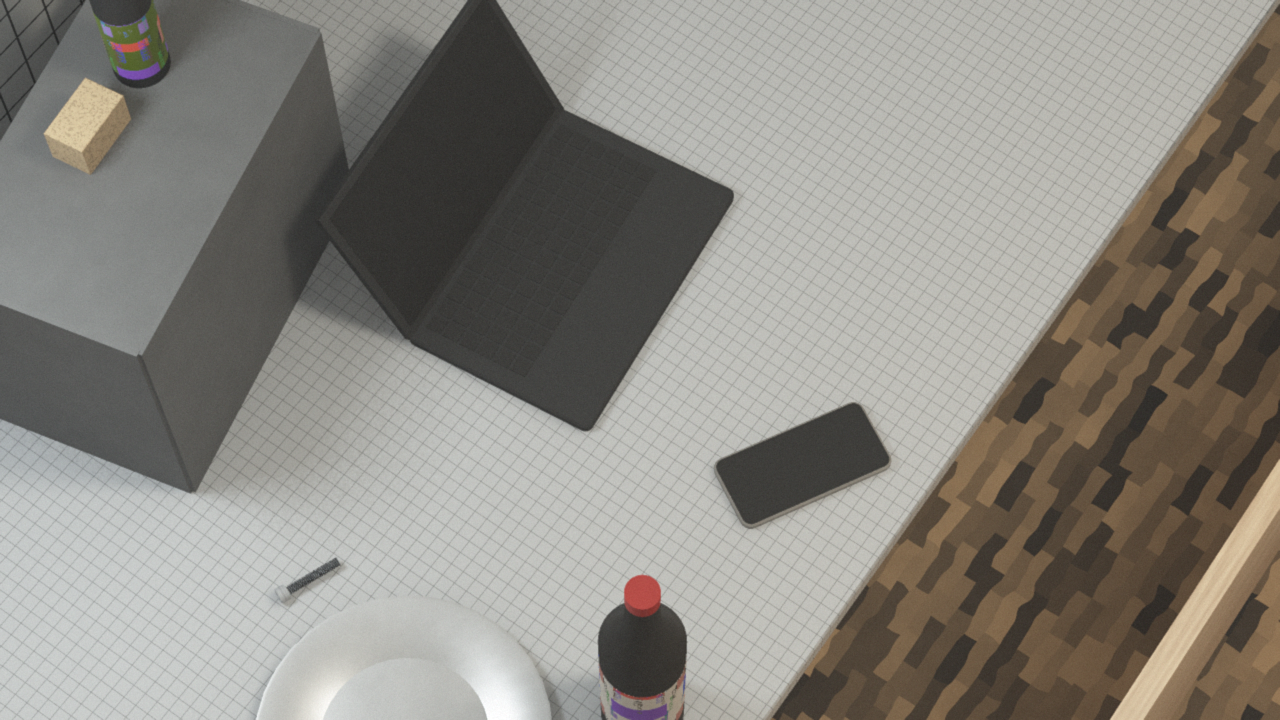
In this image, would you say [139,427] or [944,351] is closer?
[139,427]

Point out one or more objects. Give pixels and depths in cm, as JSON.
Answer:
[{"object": "box", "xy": [87, 126], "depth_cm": 224.1}, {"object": "bottle", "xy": [642, 657], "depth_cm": 215.2}]

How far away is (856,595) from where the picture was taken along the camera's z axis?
2.423 metres

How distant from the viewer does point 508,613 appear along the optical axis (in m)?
2.398

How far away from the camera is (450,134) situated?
249.8 centimetres

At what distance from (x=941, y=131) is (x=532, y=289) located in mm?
453

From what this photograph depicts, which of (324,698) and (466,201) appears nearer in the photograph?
(324,698)

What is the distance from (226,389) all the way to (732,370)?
0.485 meters

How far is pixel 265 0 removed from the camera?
2.699m

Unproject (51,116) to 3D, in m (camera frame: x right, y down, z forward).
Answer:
(-0.522, -0.216, 2.293)

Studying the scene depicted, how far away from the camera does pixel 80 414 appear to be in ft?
7.803

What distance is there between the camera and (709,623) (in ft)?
7.853

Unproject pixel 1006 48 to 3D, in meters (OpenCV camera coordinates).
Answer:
(0.379, -0.322, 2.672)

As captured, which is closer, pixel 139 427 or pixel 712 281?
pixel 139 427

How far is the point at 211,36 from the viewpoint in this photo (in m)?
2.330

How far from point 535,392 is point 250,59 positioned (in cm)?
42.4

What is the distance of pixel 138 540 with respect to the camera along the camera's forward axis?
2431 millimetres

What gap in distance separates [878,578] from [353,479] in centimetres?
83.8
